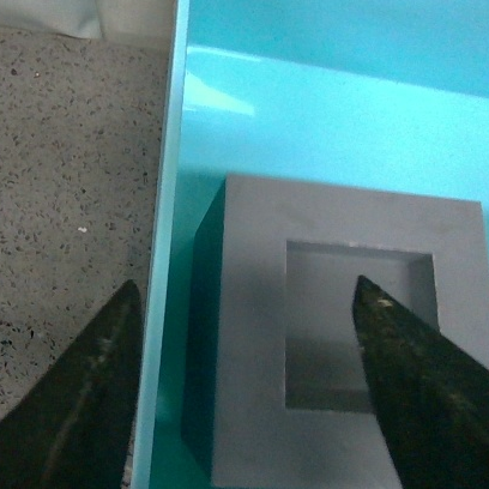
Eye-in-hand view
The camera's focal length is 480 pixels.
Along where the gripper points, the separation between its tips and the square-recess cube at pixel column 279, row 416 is 0.7 cm.
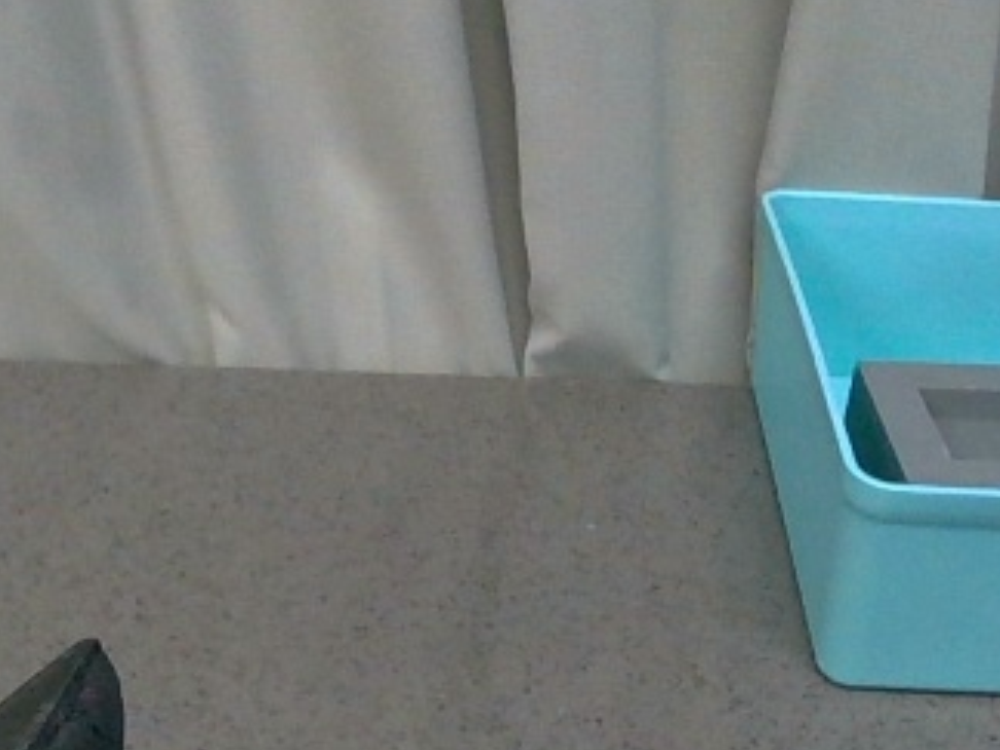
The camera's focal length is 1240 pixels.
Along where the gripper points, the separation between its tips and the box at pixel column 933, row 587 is 26.8 cm.
